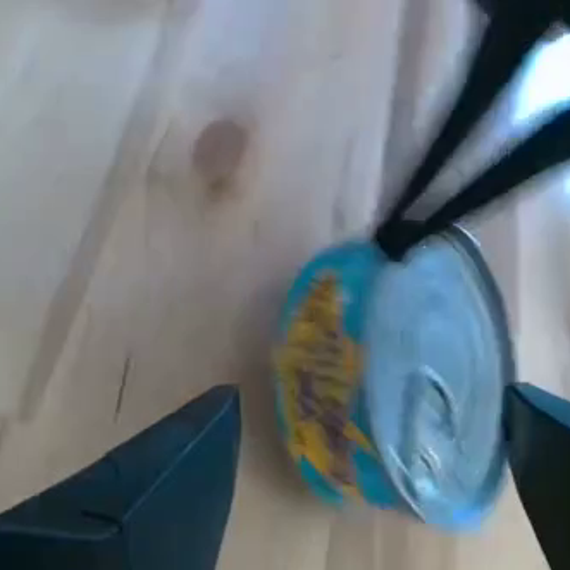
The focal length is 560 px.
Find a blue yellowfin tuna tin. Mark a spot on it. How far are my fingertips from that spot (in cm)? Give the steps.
Where the fingertips would meet: at (381, 406), depth ≈ 10.9 cm
Blue yellowfin tuna tin: at (393, 360), depth ≈ 13.7 cm
Forward = object depth − fingertip depth = 13.7 − 10.9 = 2.8 cm
Right of the fingertips ≈ 0.6 cm
Down from the fingertips ≈ -0.6 cm
Distance = √(forward² + right² + down²) = √(2.8² + 0.6² + (-0.6)²) = 2.9 cm
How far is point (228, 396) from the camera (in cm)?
9.9
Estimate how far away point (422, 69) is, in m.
0.275
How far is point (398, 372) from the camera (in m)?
0.138
